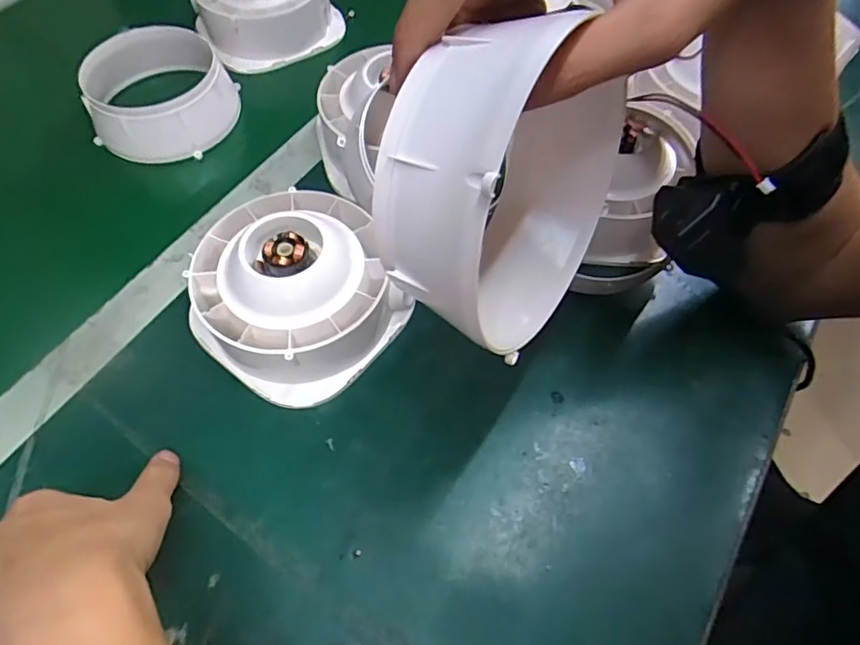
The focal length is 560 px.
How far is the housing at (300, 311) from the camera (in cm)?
37.5
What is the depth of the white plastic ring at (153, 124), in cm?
50.8
